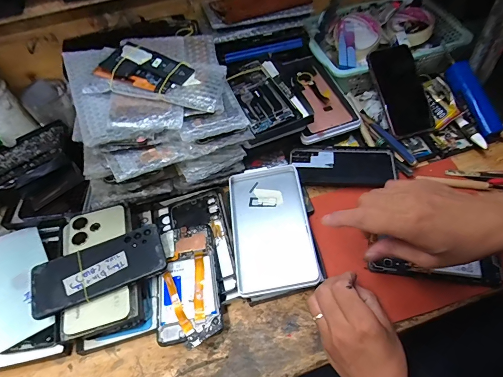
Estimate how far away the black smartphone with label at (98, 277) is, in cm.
41.3
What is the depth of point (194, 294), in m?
0.42
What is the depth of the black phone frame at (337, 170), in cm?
51.1
